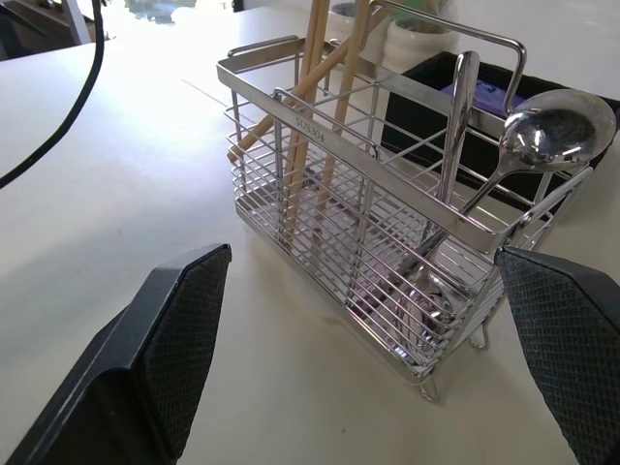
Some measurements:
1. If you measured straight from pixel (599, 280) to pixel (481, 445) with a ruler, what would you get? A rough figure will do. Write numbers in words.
Nineteen centimetres
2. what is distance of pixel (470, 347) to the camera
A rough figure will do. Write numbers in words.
Twenty-six centimetres
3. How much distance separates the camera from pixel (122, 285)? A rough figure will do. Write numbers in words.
Twenty-nine centimetres
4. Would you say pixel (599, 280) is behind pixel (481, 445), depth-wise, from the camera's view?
No
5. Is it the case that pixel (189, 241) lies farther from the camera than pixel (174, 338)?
Yes
